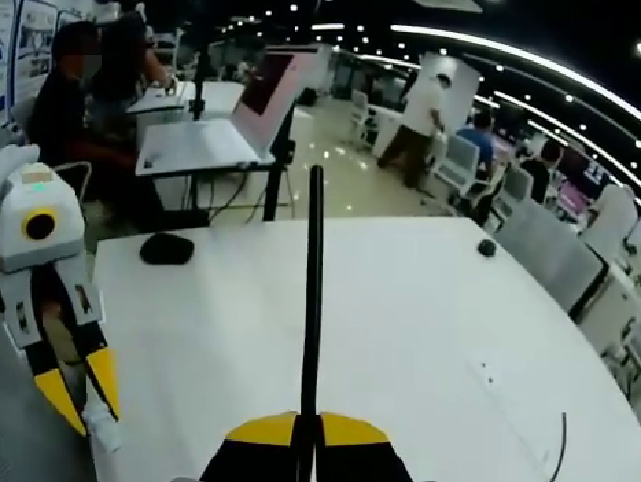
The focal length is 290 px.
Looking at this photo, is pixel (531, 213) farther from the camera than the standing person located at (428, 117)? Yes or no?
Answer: No.
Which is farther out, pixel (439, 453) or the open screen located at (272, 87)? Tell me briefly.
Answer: The open screen located at (272, 87) is more distant.
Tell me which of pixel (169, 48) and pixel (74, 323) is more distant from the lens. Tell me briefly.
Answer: The more distant is pixel (169, 48).
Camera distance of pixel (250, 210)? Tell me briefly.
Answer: 203.5 cm or so.
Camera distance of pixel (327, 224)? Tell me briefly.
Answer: I'd say 70.2 cm.
